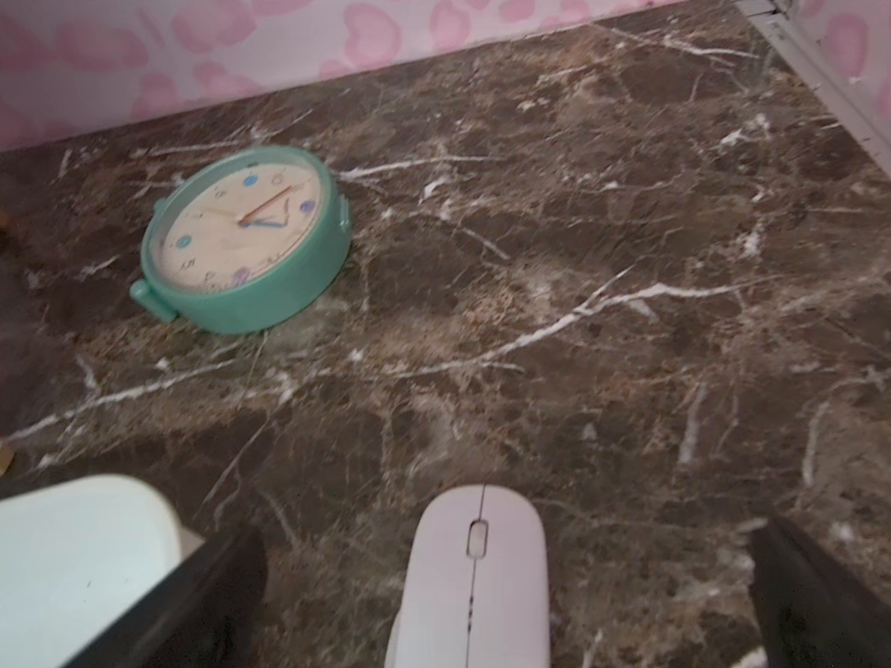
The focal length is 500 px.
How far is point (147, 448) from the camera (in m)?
0.281
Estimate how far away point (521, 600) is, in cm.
19.5
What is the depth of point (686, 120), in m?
0.382
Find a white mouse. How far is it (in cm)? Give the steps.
Location: (467, 659)
Edge pixels: (402, 598), (547, 598)
Size in the image = 547 - 402 = 145 px
Actual size ≈ 5.7 cm
Depth = focal length × actual size / size in the image = 500 × 5.7 / 145 = 19.7 cm
